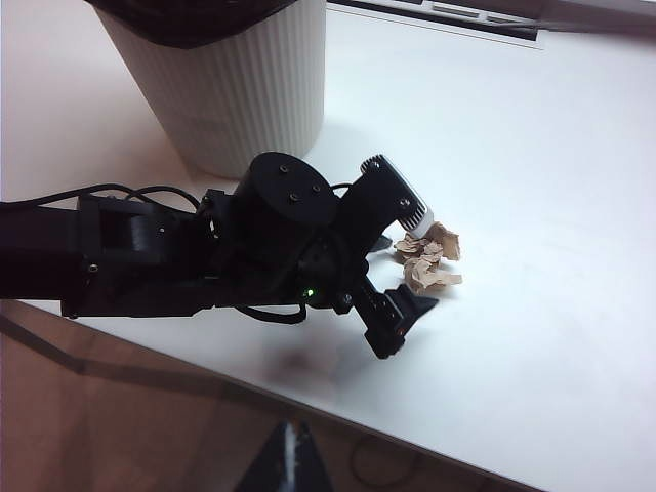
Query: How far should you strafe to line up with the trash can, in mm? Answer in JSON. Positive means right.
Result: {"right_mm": -87}
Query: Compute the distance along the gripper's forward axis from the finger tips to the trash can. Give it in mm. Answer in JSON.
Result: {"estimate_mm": 349}
